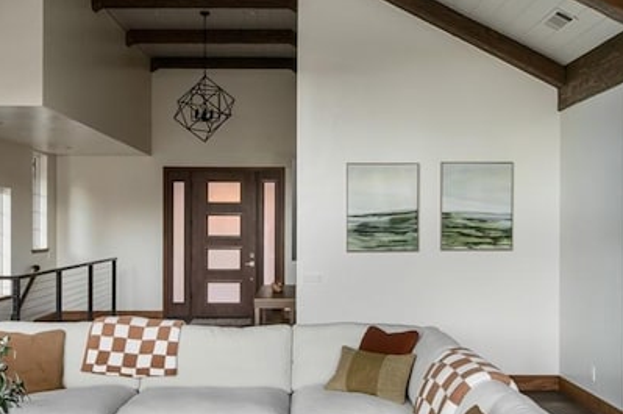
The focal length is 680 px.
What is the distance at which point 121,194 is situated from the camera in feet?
32.8

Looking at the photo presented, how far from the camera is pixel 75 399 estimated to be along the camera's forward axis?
378 cm

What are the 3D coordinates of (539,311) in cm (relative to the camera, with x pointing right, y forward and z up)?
(204, 602, -94)

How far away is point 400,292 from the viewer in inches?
237

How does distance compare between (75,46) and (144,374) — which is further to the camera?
(75,46)

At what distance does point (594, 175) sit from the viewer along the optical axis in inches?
209

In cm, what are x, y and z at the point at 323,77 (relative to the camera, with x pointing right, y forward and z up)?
(11, 604, 115)

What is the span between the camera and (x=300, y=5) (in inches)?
237

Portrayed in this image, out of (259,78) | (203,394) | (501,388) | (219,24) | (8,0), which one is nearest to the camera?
(501,388)

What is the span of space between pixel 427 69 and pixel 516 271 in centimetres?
198

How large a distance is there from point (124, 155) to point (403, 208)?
17.3 feet

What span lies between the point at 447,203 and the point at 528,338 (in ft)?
4.61

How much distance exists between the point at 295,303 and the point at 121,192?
4722 mm

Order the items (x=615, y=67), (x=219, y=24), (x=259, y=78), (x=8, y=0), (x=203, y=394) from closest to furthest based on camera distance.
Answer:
(x=203, y=394) → (x=615, y=67) → (x=8, y=0) → (x=219, y=24) → (x=259, y=78)

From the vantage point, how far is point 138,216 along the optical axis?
9999mm

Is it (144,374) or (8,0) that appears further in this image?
(8,0)

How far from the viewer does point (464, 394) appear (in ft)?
9.04

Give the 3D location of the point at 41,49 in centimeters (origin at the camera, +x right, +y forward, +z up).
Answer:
(-221, 568, 129)

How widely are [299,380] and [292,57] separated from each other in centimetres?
636

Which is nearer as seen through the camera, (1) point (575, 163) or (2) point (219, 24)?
(1) point (575, 163)

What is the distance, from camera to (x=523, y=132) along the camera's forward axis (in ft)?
19.9

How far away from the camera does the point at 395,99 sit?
19.9ft

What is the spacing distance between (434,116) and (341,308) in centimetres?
190
